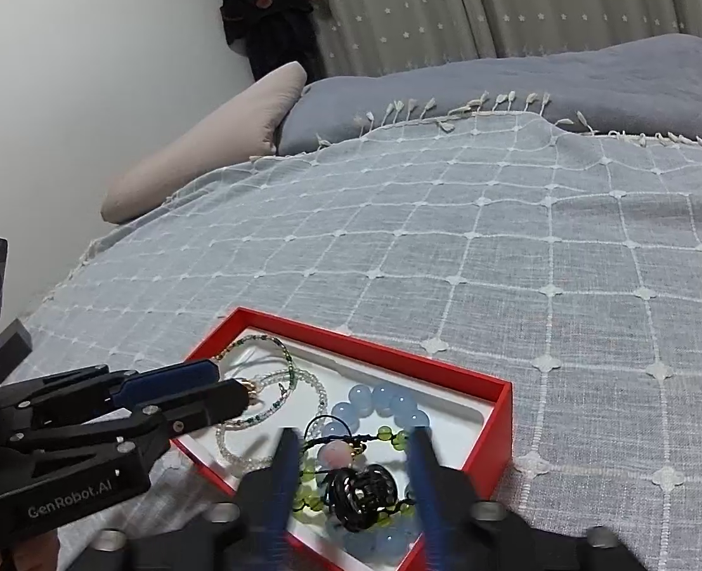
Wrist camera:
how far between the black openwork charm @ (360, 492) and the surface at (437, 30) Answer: 92.0 inches
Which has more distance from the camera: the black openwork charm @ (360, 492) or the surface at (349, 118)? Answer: the surface at (349, 118)
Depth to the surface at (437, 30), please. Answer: 72.0 inches
